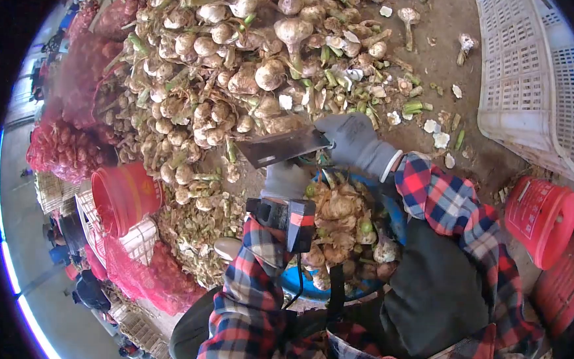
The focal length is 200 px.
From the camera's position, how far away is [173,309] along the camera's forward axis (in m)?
0.69

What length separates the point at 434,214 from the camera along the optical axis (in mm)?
221

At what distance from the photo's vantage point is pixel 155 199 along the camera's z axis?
682 mm

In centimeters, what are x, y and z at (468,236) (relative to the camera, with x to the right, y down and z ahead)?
(21.5, 6.8, 16.1)

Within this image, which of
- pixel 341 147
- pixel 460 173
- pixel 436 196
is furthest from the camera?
pixel 460 173

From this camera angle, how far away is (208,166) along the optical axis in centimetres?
60.7

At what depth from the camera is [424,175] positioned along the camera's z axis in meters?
0.22

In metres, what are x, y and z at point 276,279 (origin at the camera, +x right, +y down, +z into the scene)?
(-0.017, 0.138, 0.256)

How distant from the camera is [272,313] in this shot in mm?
243

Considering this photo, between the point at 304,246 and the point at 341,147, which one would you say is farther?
the point at 341,147

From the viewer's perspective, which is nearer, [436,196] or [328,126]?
[436,196]

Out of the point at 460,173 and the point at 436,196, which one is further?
the point at 460,173

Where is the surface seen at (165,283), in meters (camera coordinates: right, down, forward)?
(-0.567, 0.458, 0.707)

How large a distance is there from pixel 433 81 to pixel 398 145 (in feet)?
0.67

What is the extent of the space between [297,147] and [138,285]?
858 millimetres

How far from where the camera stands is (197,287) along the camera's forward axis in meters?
0.72

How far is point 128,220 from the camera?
1.711 feet

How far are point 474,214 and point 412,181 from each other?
0.322 feet

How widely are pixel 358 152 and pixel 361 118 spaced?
49 mm

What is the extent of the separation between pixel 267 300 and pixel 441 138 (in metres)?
0.51

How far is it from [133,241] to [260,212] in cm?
75.9

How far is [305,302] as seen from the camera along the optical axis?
65.5 centimetres

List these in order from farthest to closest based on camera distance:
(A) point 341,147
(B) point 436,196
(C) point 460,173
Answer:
1. (C) point 460,173
2. (A) point 341,147
3. (B) point 436,196
